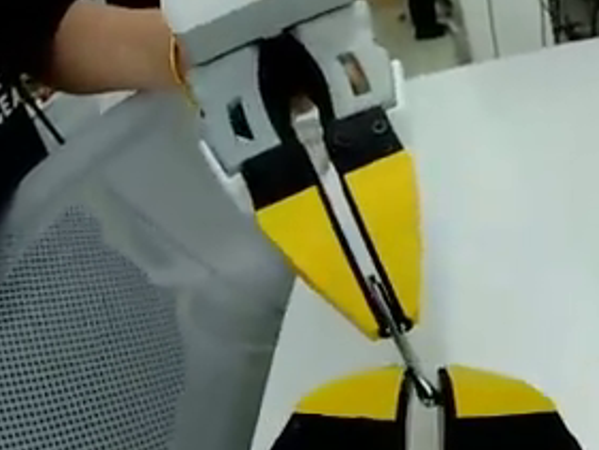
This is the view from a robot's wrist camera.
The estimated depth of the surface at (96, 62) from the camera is 33.4 cm.
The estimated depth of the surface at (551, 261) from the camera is 23.1 cm.
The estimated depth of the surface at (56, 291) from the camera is 23.6 cm.
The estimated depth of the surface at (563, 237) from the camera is 24.0 cm.
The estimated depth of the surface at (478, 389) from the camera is 9.4 cm.
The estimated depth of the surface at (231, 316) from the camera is 32.9 cm.
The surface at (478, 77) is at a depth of 48.3 cm.
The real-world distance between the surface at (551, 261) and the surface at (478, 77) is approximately 32.7 cm.
